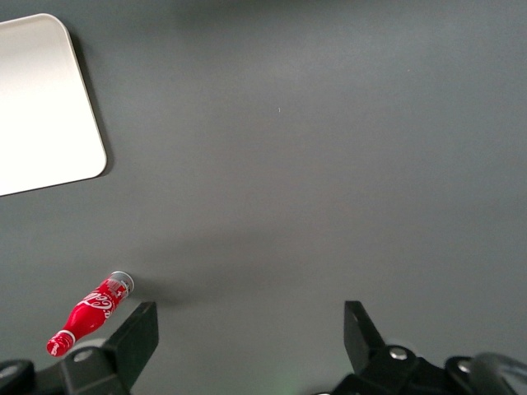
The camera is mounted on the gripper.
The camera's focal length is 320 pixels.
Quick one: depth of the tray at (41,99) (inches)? About 20.9 in.
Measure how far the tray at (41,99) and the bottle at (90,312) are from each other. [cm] About 36.4 cm.
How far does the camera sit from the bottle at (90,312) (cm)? About 49.5 cm.
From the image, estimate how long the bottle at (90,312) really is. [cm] About 18.8 cm.
